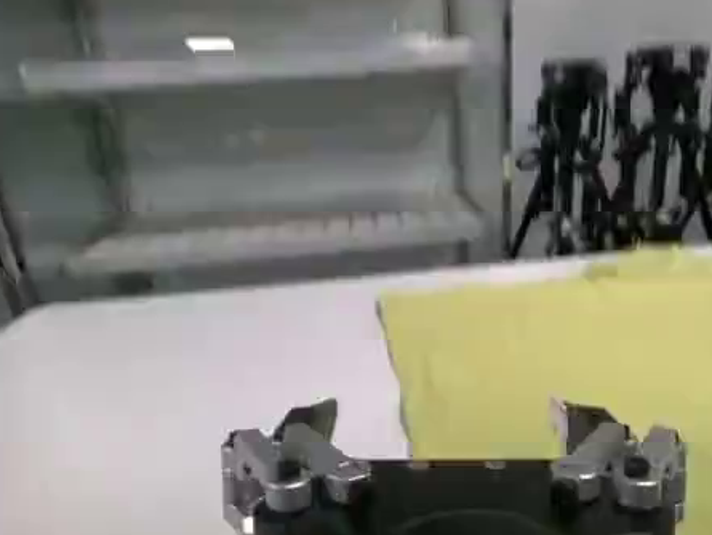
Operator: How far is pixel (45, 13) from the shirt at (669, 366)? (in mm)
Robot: about 1416 millimetres
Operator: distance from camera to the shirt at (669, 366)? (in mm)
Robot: about 433 millimetres
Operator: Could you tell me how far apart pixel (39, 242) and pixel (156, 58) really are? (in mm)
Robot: about 583 millimetres
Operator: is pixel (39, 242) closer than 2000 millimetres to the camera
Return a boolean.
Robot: true
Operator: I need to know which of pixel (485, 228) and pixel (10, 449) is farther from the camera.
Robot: pixel (485, 228)
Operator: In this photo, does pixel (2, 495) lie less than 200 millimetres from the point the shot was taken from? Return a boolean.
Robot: false
